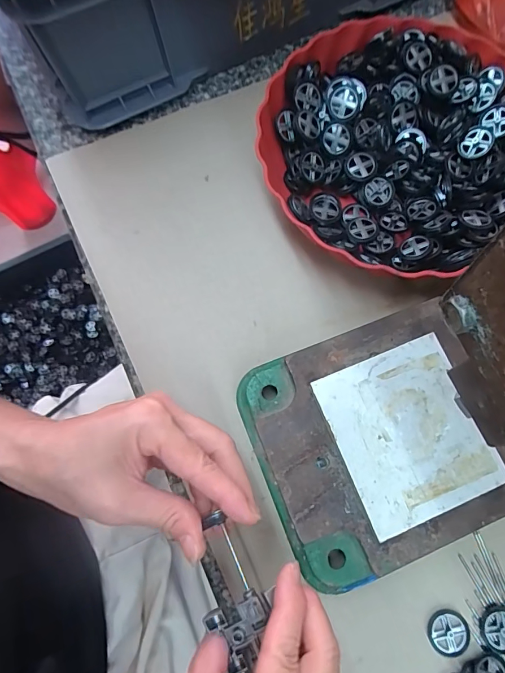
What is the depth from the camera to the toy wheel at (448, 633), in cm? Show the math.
Edge pixels: (449, 609), (449, 657)
True span across the line of sight ≈ 3.3 cm
Span in pixels = 657 − 609 = 48 px
Focal length ≈ 400 px
Depth = focal length × true span ÷ span in pixels = 400 × 3.3 ÷ 48 = 27.5 cm
